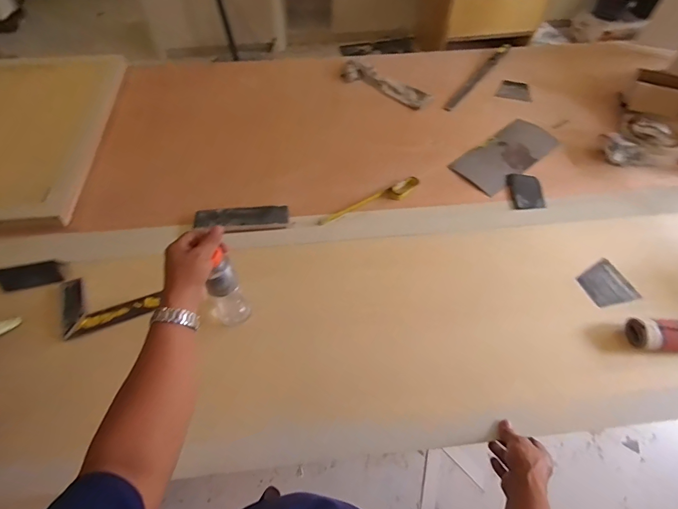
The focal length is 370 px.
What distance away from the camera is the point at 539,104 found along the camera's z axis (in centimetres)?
112.6

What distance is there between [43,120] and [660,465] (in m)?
2.293

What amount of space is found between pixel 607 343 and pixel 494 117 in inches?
27.35

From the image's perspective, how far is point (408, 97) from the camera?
3.816ft

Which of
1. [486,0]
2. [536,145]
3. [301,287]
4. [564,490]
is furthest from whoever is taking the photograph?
[486,0]

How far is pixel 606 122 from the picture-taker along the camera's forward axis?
1058 mm

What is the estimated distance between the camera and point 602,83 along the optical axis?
1140 millimetres

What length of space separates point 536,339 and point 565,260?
0.215 metres

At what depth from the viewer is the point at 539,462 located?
0.540 meters

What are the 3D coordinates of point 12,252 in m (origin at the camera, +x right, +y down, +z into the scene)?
(-0.695, -0.004, 0.785)

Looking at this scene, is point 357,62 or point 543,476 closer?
point 543,476

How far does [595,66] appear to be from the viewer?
1.173 metres

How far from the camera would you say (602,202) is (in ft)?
3.040

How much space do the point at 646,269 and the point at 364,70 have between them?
0.952 m

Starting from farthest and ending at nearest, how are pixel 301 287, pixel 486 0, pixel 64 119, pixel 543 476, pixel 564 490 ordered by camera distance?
pixel 486 0 → pixel 564 490 → pixel 64 119 → pixel 301 287 → pixel 543 476

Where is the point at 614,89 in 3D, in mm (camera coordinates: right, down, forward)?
(821, -491, 1122)

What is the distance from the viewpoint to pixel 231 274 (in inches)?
24.08

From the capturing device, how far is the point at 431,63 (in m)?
1.256

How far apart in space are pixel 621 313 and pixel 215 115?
3.622 ft

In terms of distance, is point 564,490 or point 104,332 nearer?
point 104,332

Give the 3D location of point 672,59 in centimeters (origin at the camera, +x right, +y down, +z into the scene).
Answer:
(105.6, -61.6, 119.5)

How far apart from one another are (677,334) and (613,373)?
5.48 inches

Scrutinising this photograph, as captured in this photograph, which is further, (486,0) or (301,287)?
(486,0)
